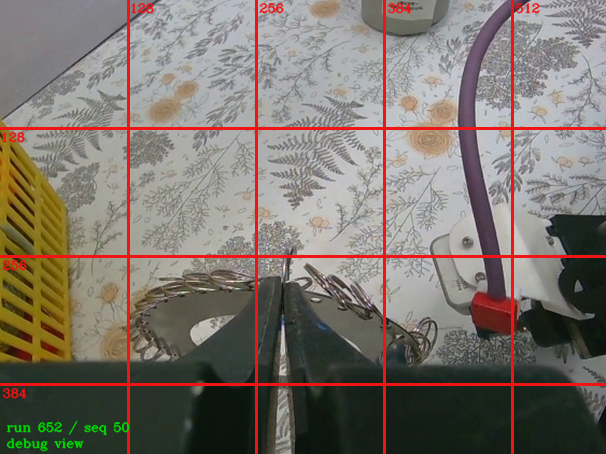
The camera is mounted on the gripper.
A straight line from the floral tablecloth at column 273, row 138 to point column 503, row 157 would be twenty-four centimetres long.
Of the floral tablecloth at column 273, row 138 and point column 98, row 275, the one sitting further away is the floral tablecloth at column 273, row 138.
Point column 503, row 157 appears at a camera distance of forty-three centimetres.
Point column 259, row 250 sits forty centimetres from the camera.
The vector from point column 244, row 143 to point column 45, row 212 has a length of twenty-one centimetres.
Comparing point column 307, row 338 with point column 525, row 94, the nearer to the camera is point column 307, row 338.
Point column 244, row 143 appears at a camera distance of forty-eight centimetres.
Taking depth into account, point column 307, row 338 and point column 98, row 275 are thirty-eight centimetres apart.
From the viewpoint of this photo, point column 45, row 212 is thirty-nine centimetres away.
